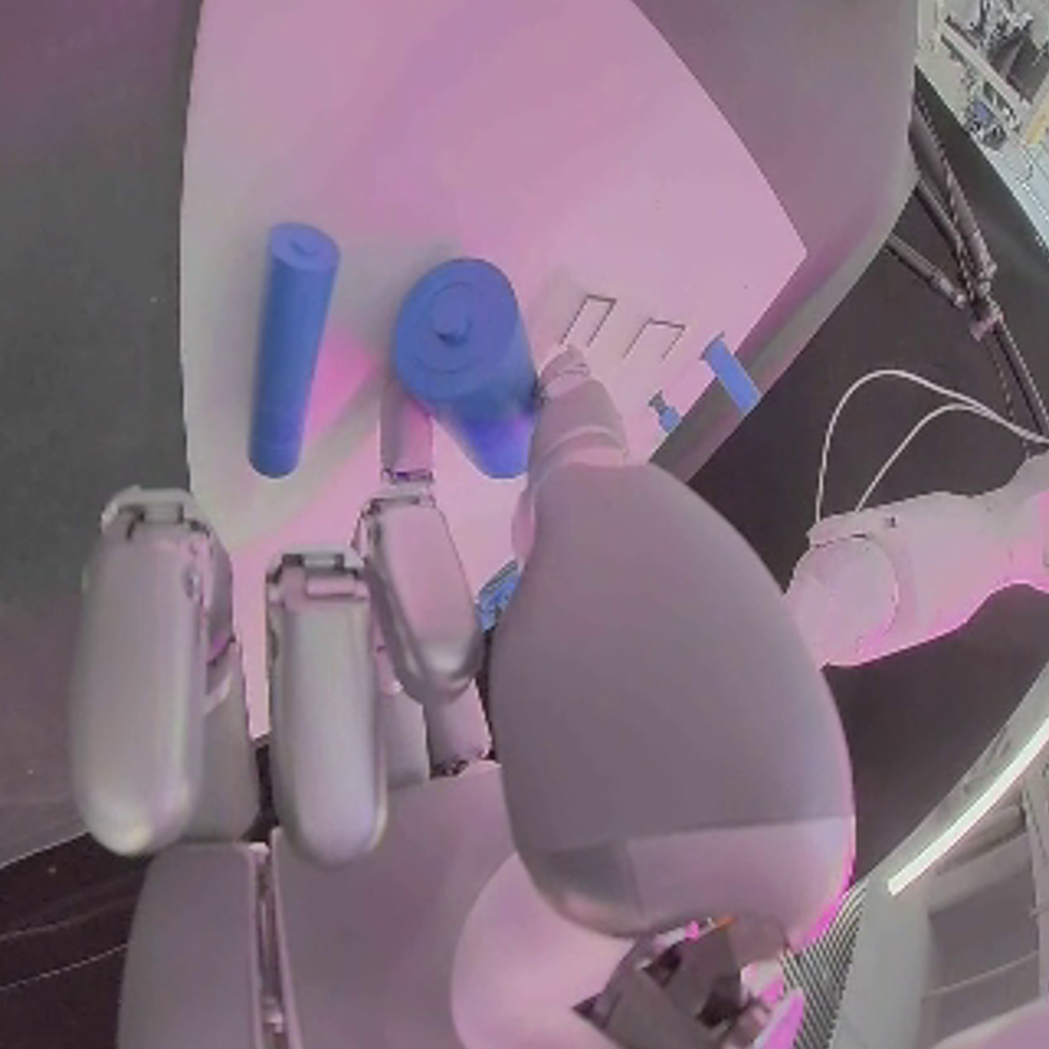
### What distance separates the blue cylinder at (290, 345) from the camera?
I'd estimate 79mm.

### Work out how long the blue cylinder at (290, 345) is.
Maybe 48mm.

